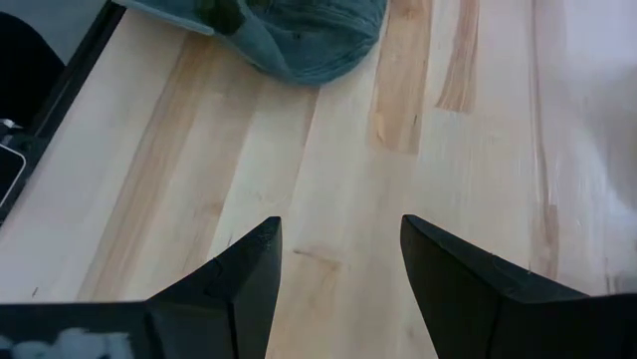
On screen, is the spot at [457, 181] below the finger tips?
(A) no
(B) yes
A
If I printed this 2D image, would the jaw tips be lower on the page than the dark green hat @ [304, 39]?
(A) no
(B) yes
B
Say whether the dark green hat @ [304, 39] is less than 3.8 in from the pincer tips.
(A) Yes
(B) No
B
